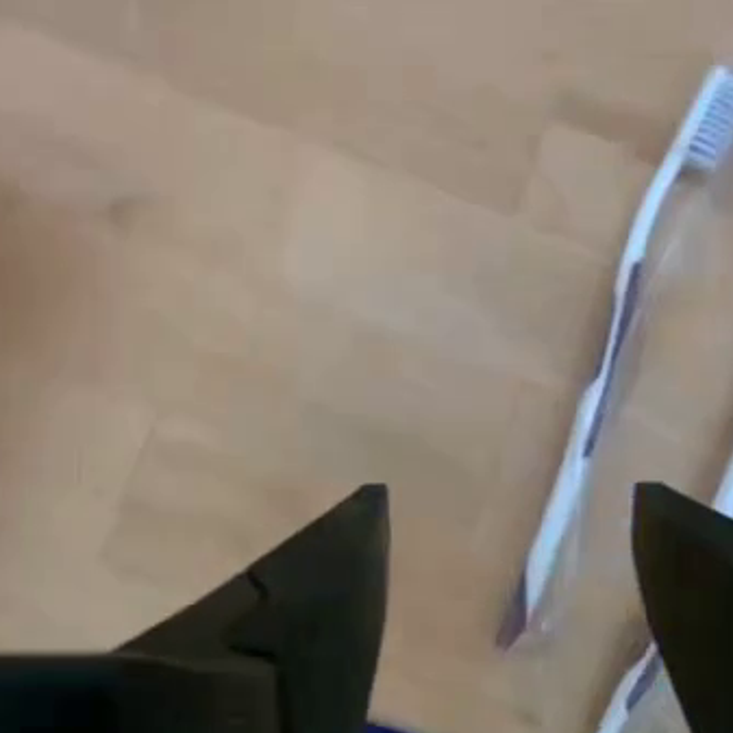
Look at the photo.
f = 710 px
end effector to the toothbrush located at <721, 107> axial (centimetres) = 15
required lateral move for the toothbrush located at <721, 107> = right
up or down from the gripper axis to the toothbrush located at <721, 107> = up
